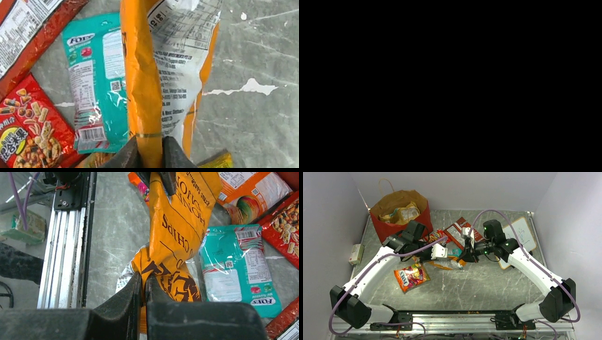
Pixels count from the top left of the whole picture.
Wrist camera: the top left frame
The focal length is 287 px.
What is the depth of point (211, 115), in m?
0.34
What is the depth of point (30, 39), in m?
0.39
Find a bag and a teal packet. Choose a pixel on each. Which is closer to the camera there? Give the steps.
Bag: at (170, 33), depth ≈ 13.2 cm
Teal packet: at (98, 93), depth ≈ 34.5 cm
Comparison: 13.2 < 34.5
Answer: bag
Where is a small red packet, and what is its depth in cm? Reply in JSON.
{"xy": [28, 134], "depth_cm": 38.4}
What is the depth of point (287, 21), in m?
0.32
